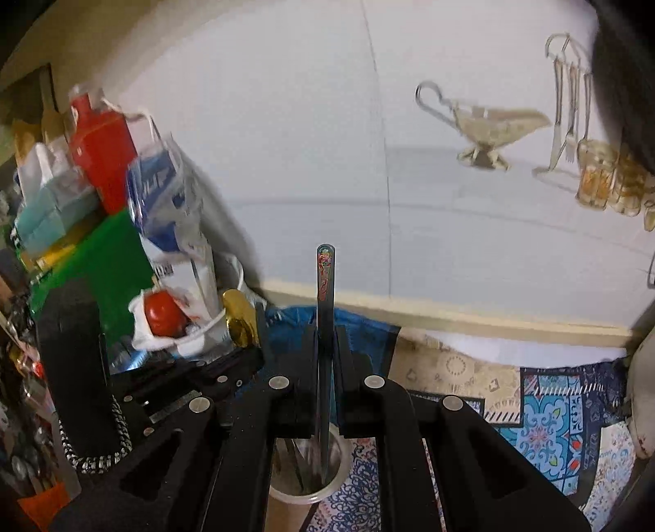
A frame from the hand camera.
Q: How far away does the dark chopstick @ (326, 282) sit from the point where this was shot?
A: 10.8cm
Q: How far away does point (385, 306) sit from the point where this was shot?
A: 36.0cm
Q: How far away does point (312, 257) sit from the point where this was shot?
A: 36.1cm
Q: How far away does point (514, 156) sit from the point where this was shot?
A: 16.6cm
Q: How far away does point (487, 135) sit from the point where this was shot?
A: 16.8cm
Q: How far away does point (233, 194) sit from the point where this was shot?
A: 33.5cm
Q: how far away is point (211, 376) from the camera in this shot
A: 15.1cm
